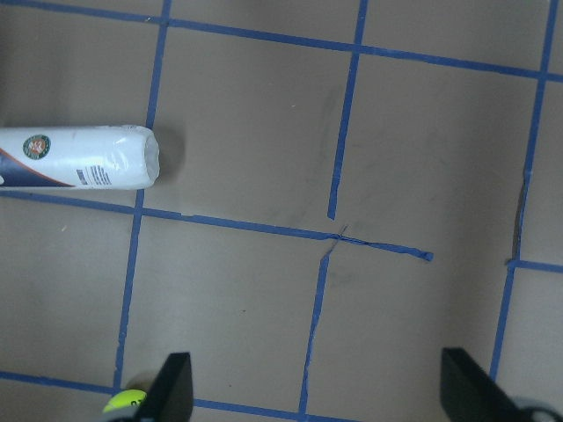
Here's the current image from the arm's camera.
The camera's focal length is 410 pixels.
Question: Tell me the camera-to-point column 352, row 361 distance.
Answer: 52.3 cm.

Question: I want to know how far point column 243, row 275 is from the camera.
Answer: 52.0 cm.

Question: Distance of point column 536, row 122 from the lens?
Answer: 51.1 cm.

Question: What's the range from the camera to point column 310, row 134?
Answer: 51.3 cm.

